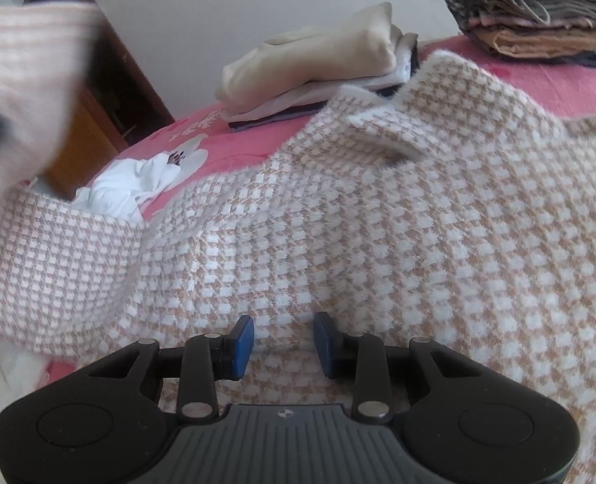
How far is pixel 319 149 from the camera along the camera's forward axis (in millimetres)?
249

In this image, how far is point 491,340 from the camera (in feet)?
0.297

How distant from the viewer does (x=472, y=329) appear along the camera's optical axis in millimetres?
96

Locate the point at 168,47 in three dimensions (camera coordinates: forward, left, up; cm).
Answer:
(124.2, 67.2, 104.2)

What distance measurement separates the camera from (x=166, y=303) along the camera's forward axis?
172 millimetres

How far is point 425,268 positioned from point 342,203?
0.224 feet

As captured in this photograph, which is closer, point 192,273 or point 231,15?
point 192,273

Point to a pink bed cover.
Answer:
[538,82]

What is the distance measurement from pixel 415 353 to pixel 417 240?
6.6 cm

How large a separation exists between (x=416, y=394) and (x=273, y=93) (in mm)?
371

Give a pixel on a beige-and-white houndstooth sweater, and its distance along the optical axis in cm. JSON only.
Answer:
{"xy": [369, 236], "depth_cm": 14.8}

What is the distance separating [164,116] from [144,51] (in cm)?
46.3

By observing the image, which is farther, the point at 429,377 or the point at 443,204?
the point at 443,204

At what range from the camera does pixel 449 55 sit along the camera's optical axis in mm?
186

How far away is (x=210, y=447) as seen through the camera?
4.3cm

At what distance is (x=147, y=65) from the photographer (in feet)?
4.450

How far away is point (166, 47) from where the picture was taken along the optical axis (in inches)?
49.09

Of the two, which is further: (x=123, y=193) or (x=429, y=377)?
(x=123, y=193)

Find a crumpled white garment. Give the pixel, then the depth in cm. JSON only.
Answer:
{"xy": [134, 184], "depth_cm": 37.6}

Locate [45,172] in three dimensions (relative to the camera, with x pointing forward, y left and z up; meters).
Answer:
(1.297, 1.507, 0.431)
